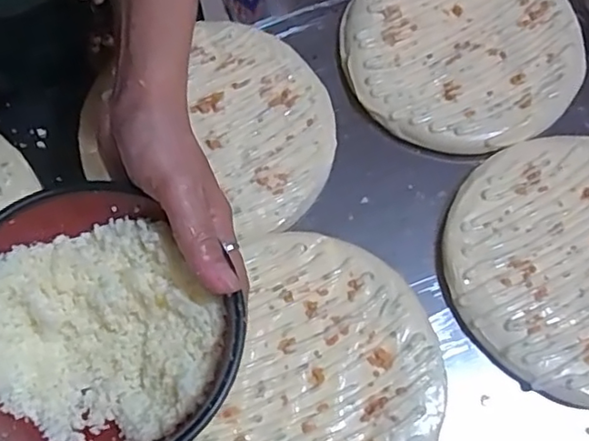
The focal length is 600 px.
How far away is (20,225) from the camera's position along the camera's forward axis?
0.308 metres

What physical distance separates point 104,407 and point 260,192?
0.688ft

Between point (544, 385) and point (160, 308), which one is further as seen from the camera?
point (544, 385)

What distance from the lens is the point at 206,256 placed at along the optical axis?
29.0cm

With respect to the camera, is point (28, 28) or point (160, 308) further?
point (28, 28)

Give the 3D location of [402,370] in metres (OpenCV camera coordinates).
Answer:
(0.074, 0.106, 0.426)

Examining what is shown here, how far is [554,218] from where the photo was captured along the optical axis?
47.7cm

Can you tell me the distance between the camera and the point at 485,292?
453 millimetres

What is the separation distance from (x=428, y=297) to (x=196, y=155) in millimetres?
243

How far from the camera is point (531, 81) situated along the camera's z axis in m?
0.520

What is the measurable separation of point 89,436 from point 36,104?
321mm

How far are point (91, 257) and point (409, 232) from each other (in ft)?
0.869

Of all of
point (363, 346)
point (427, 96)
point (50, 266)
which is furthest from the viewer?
point (427, 96)

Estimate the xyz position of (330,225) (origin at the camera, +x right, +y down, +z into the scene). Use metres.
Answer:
(0.027, 0.005, 0.486)

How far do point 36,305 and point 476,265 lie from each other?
311 mm

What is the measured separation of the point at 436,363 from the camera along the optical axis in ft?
1.402

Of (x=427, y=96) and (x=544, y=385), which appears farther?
(x=427, y=96)

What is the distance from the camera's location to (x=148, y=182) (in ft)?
0.971

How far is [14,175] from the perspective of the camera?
18.21 inches

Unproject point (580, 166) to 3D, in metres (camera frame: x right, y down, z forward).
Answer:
(0.222, -0.041, 0.491)

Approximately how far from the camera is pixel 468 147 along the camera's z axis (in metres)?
0.506

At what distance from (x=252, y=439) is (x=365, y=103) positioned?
11.27 inches

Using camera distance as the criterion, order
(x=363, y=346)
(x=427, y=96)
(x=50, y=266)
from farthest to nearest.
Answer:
(x=427, y=96)
(x=363, y=346)
(x=50, y=266)
